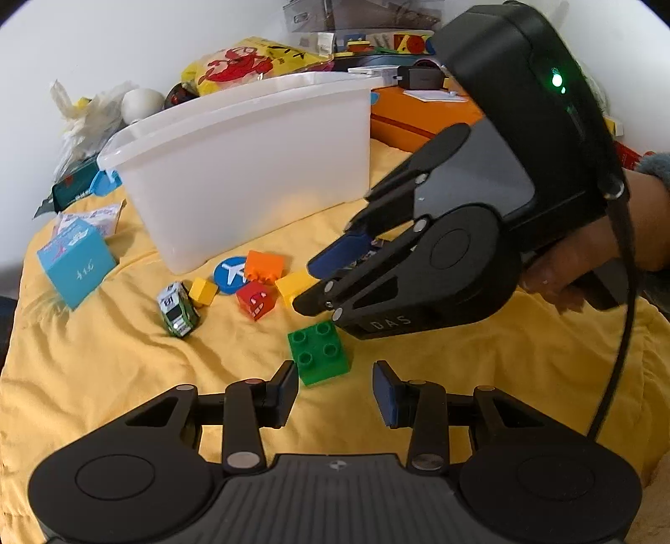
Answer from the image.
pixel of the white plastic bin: (251, 159)
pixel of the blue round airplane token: (231, 272)
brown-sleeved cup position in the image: brown-sleeved cup not visible
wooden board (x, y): not found
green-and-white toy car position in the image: (178, 309)
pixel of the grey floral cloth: grey floral cloth not visible
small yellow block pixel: (203, 292)
